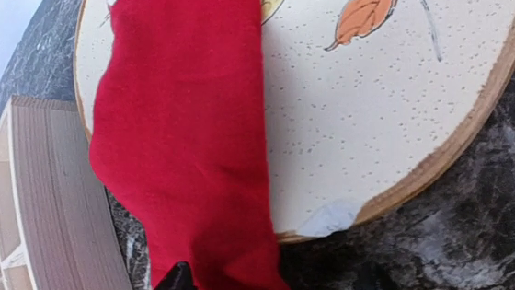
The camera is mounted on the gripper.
If you counted objects on each side of the photo's vertical midline, which side's count, left or right, would include the red sock at x=179, y=149?
left
Is the red sock at x=179, y=149 lost if only the left half of the frame is kept?
no
